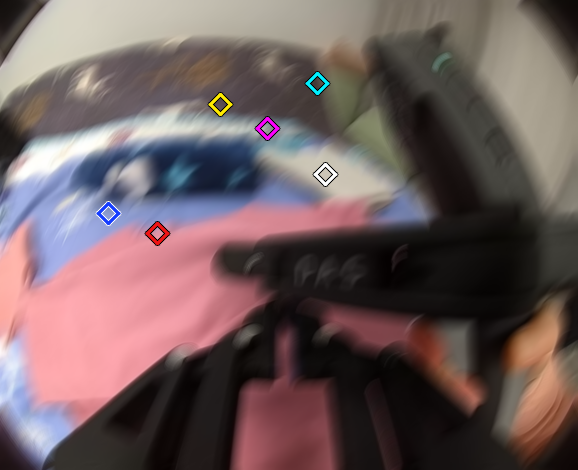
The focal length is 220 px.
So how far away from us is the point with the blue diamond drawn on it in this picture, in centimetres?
approx. 27.6 cm
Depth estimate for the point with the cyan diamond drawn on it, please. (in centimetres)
approx. 105.6 cm
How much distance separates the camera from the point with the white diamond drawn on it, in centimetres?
approx. 39.7 cm
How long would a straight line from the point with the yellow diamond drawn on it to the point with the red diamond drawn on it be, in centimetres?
approx. 78.4 cm
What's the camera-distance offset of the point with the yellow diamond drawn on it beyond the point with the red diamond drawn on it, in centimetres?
approx. 54.5 cm
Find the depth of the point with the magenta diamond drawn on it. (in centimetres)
approx. 83.7 cm
